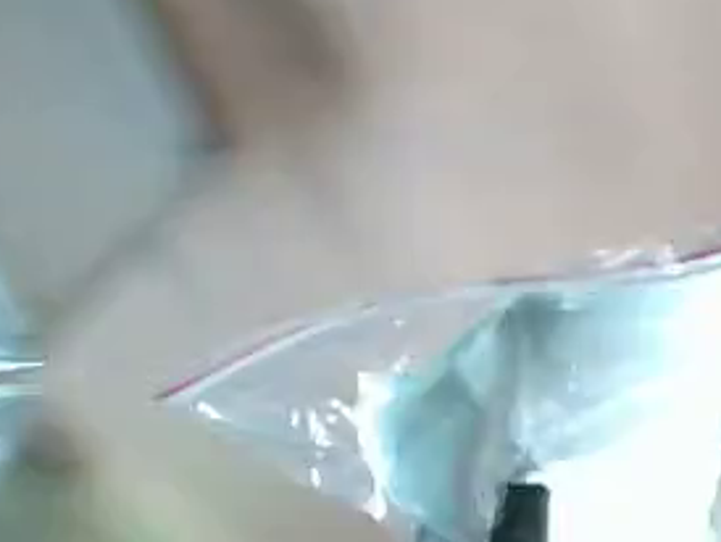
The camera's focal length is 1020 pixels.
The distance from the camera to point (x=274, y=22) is 0.376 meters.
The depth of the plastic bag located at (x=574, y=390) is 0.164 meters.
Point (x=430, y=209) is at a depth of 0.403 meters.
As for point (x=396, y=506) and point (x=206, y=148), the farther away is point (x=206, y=148).
